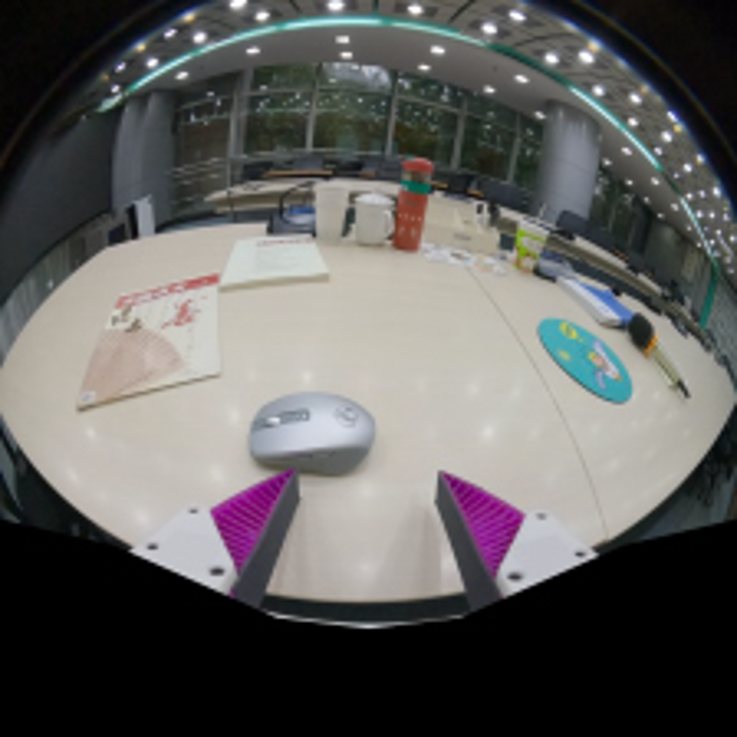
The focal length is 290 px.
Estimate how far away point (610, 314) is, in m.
0.51
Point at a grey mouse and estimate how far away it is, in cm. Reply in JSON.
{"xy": [320, 432], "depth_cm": 19.8}
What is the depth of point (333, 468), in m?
0.21
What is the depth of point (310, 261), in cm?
48.8
